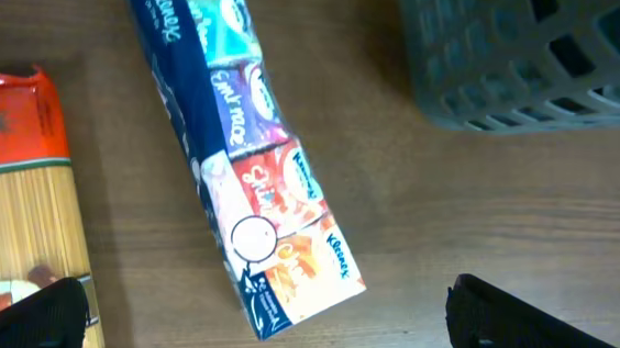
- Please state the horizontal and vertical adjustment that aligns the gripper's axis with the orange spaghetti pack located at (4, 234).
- The sideways and vertical offset from the gripper's axis to the orange spaghetti pack located at (4, 234) is 16 cm to the left and 6 cm down.
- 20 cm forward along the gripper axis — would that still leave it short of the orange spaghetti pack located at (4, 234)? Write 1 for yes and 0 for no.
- 0
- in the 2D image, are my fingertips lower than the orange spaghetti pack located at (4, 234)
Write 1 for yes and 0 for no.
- 1.
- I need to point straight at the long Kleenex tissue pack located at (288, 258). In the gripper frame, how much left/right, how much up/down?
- Shift 1 cm to the right and 7 cm down.
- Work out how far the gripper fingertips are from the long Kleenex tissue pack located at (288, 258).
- Distance is 12 cm.
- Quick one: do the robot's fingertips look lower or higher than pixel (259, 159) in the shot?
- The robot's fingertips are lower in the shot.
